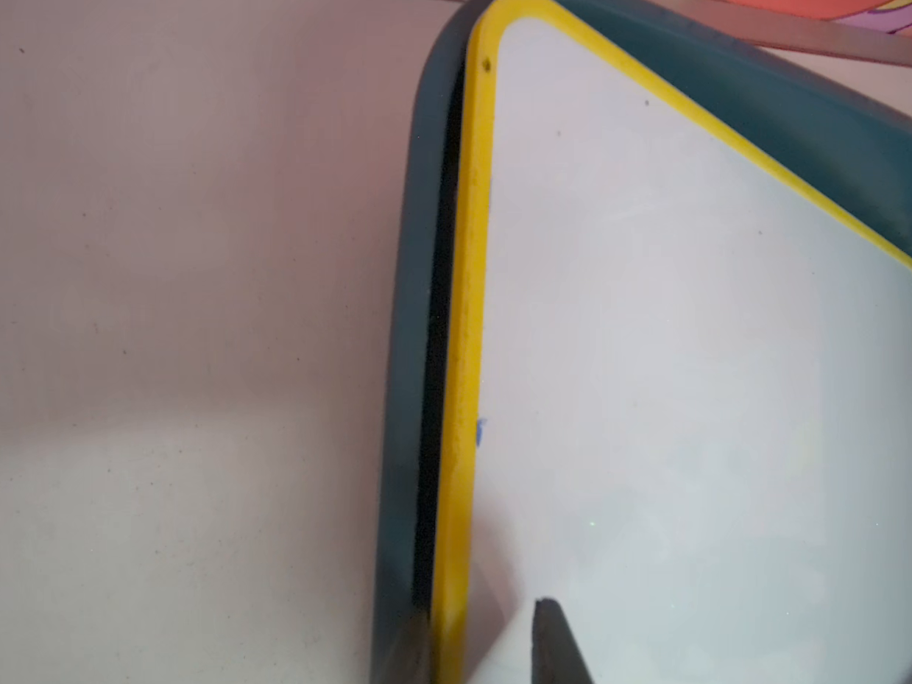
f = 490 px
**Compute the lateral displacement of the whiteboard at column 689, row 465 from the center of the fingertips. (in meters)**
0.064 m to the right

**How much farther forward along the tool axis is the whiteboard at column 689, row 465 than the fingertips? (in meters)**
0.050 m

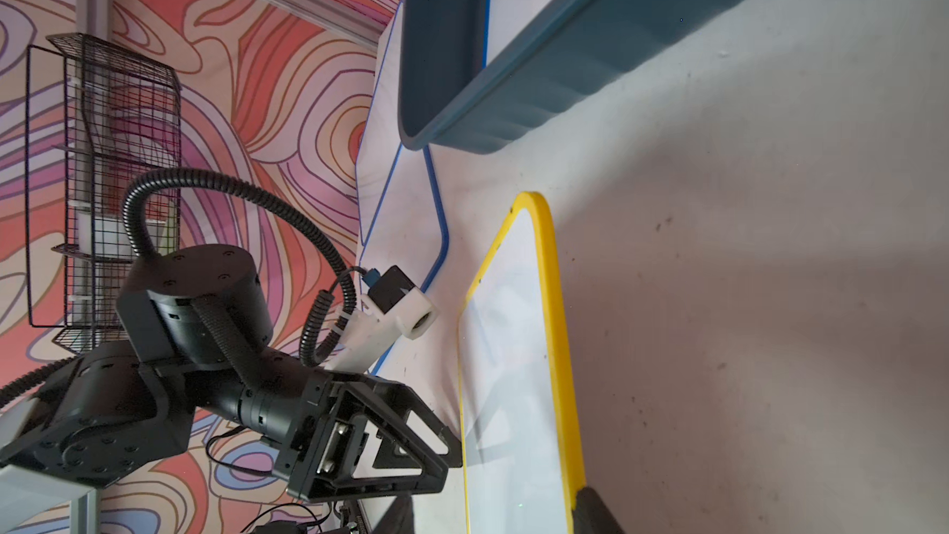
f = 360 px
**Compute the lateral displacement of the dark teal storage box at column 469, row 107 from the center of the fingertips. (in meters)**
0.017 m to the left

**How much farther forward along the tool axis is the dark teal storage box than the fingertips? (in meters)**
0.150 m

